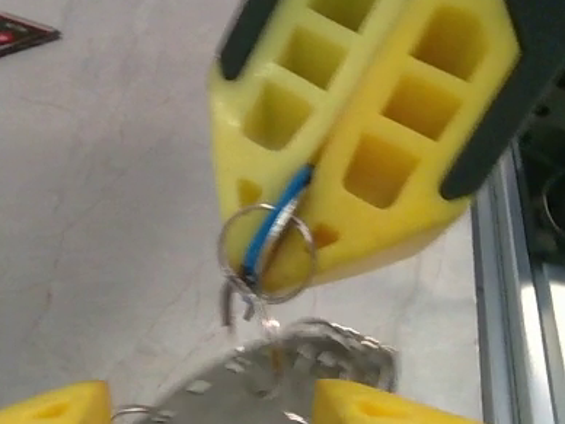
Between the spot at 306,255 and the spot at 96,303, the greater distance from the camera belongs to the spot at 96,303.
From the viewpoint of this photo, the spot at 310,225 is 10.0 cm away.
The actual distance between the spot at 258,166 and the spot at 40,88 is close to 37.2 cm.
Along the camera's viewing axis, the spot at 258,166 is 10.1 cm out.
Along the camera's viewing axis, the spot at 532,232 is 37.9 cm out.
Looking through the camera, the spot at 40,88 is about 41.4 cm away.
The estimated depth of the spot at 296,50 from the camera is 10.3 cm.
